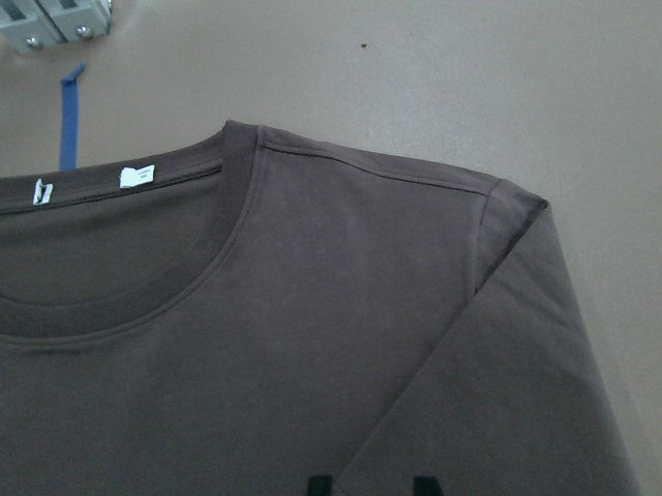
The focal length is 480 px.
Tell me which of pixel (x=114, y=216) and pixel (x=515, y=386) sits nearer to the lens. pixel (x=515, y=386)
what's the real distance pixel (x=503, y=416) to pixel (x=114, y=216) ~22 centimetres
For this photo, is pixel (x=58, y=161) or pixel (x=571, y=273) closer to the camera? pixel (x=571, y=273)
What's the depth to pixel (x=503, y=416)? ~21 centimetres
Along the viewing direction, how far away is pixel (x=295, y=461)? ~21 centimetres
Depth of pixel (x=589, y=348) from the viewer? ~22 centimetres
